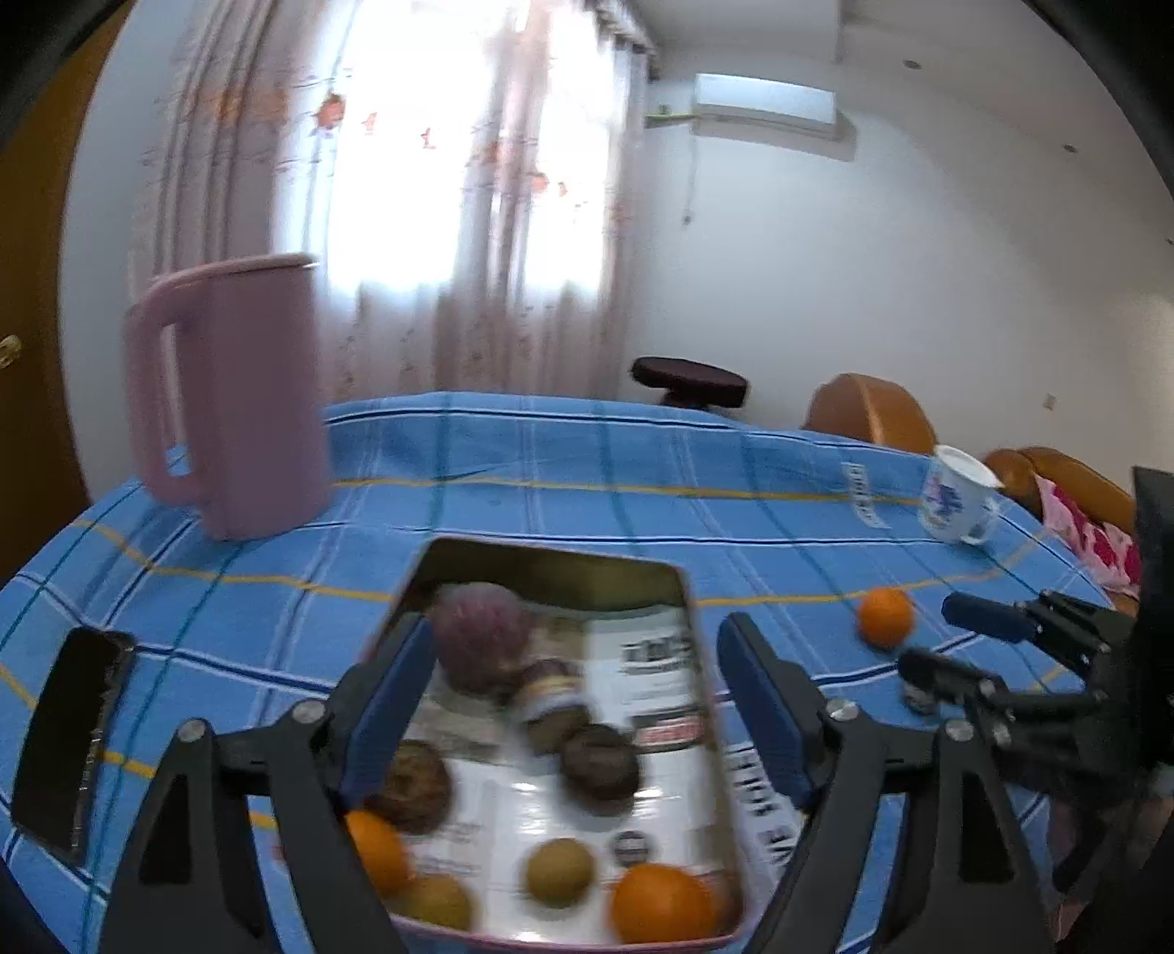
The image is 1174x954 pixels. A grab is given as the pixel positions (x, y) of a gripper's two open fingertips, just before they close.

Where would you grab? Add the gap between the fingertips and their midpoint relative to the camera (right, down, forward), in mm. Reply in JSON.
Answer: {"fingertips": [[483, 746], [582, 680]], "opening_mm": 62, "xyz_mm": [-18, 98, 192]}

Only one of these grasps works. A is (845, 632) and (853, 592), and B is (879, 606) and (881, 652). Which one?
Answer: B

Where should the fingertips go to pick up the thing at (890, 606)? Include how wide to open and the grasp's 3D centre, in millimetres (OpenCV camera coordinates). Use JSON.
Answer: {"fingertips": [[843, 606], [917, 647]], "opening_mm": 69, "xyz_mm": [223, 91, 262]}

